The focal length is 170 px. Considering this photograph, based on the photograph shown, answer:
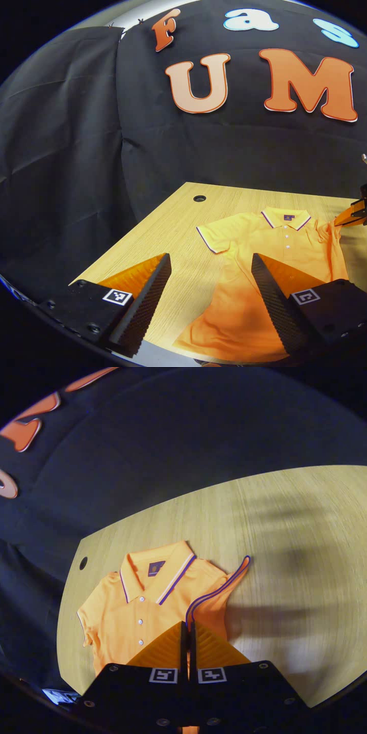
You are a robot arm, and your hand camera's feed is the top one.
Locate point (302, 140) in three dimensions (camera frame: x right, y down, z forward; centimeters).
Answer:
(43.4, -19.0, 46.9)

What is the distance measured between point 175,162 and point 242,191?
37.7cm

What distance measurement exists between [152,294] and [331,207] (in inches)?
28.31

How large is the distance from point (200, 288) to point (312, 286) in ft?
1.048

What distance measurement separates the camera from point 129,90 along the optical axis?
2.432 ft

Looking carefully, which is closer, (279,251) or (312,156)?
(279,251)

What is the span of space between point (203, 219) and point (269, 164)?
366 mm

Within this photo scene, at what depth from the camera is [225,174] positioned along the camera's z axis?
0.733 metres

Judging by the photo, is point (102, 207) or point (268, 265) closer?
point (268, 265)

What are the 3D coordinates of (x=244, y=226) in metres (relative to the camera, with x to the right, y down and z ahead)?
(0.193, 0.158, 0.487)

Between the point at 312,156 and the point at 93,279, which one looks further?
the point at 312,156

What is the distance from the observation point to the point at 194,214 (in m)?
0.602

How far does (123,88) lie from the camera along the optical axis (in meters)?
0.752

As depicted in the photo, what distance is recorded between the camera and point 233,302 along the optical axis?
0.247 metres

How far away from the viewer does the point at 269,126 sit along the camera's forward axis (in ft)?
1.702

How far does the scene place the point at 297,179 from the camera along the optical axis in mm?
553

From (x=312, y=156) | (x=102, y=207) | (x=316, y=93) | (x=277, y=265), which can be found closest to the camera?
(x=277, y=265)

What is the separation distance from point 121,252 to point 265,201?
0.581 metres

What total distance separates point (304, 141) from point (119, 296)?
67.8cm

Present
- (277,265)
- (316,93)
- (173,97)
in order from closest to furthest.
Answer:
1. (277,265)
2. (316,93)
3. (173,97)

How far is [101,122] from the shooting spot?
0.762 meters

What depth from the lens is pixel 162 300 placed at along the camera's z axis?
0.930ft

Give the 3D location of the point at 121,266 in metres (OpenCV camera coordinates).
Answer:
(-0.192, 0.270, 0.399)
